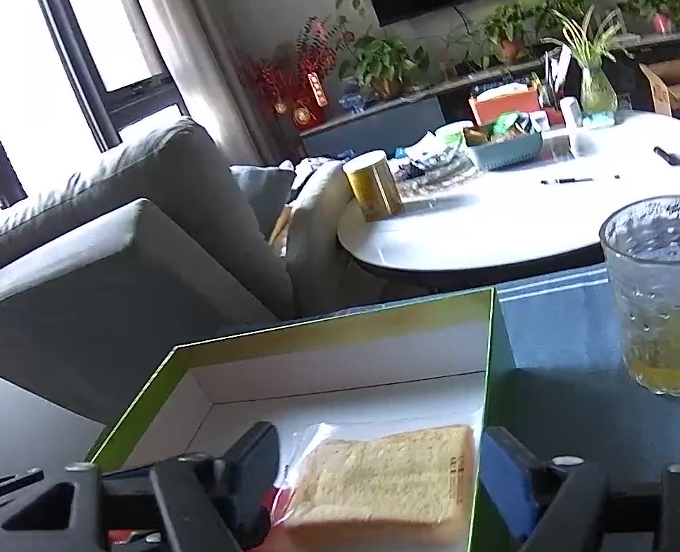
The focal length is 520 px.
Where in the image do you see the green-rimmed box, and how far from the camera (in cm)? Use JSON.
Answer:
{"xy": [331, 328], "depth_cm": 36.9}

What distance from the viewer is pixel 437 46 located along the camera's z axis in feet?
7.488

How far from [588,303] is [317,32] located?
86.04 inches

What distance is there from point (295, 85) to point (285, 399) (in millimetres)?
2172

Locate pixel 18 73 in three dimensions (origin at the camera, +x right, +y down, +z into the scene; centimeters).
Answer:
(-110.0, -70.0, 144.2)

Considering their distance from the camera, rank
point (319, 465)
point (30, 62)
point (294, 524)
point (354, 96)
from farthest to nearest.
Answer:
point (354, 96) → point (30, 62) → point (319, 465) → point (294, 524)

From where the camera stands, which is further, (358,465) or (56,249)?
(56,249)

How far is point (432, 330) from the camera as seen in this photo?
34.6 centimetres

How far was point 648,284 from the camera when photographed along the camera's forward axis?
23.1cm

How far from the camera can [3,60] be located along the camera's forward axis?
4.517ft

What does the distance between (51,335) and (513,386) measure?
64.8 centimetres

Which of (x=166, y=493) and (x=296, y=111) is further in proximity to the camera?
(x=296, y=111)

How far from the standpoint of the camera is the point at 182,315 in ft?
2.149

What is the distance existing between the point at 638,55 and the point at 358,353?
225.4cm

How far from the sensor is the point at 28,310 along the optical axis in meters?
0.631

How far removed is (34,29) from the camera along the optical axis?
151.4 centimetres

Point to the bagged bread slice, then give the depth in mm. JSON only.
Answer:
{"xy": [385, 486], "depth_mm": 259}

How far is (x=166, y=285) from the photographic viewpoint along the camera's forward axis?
23.77 inches

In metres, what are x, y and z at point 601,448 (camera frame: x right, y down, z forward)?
(0.144, 0.095, 0.253)
